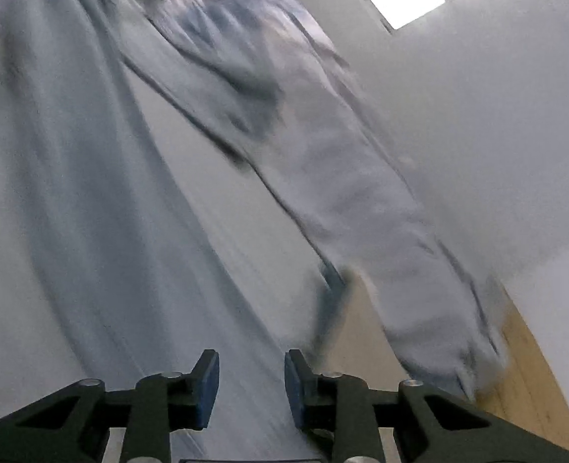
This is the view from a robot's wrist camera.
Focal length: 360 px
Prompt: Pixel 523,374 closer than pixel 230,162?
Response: no

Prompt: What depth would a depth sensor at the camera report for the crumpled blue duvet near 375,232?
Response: 91.5 centimetres.

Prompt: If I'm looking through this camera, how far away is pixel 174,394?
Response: That's 8.4 centimetres.

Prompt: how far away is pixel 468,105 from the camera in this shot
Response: 127.4 centimetres or so.

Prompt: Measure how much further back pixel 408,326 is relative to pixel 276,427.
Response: Around 52.5 centimetres deeper.

